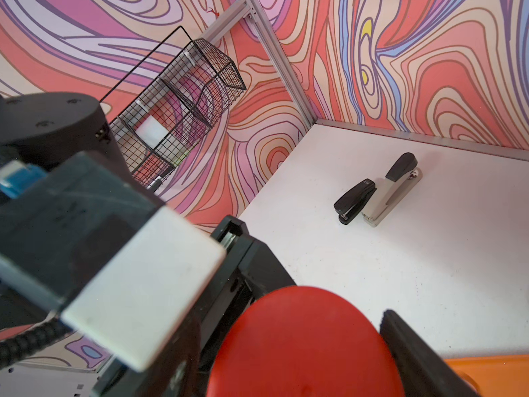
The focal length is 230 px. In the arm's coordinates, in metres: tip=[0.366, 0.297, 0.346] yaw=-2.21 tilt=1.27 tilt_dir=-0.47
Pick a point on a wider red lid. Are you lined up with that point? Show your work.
Wider red lid: pixel (306, 343)
Going straight down, the gripper lands at: (294, 323)
Gap right in the picture ≈ 0.009 m
Gap up in the picture ≈ -0.009 m
Picture right, in the arm's axes = (cos(yaw), sin(yaw)) = (cos(-2.21), sin(-2.21)) = (-0.597, -0.803)
Picture up, in the arm's axes = (-sin(yaw), cos(yaw)) = (0.803, -0.597)
Move = gap right × picture right + gap up × picture up = 0.009 × (-0.597, -0.803) + (-0.009) × (0.803, -0.597) = (-0.013, -0.002) m
New position = tip + move = (0.366, 0.297) + (-0.013, -0.002) = (0.353, 0.295) m
Distance to move = √((-0.013)² + (-0.002)²) = 0.013 m
Lined up (within 0.02 m)? 0.013 < 0.02, so yes
